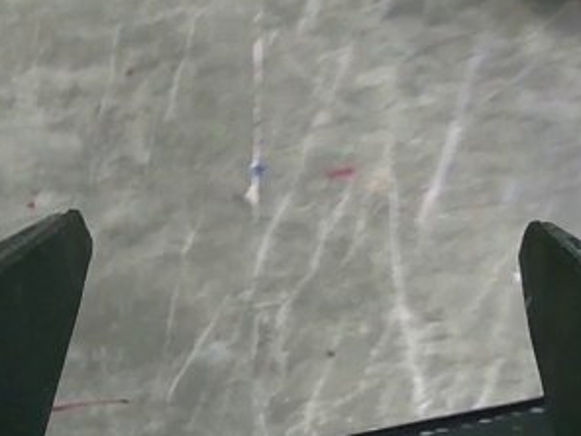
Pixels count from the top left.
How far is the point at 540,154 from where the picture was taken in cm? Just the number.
44.6
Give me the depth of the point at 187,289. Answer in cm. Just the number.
34.3
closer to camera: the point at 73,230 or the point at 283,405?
point at 73,230
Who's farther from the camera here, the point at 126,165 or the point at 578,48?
point at 578,48
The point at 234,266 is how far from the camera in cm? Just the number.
35.3
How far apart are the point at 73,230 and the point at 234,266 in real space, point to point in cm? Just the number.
20.9
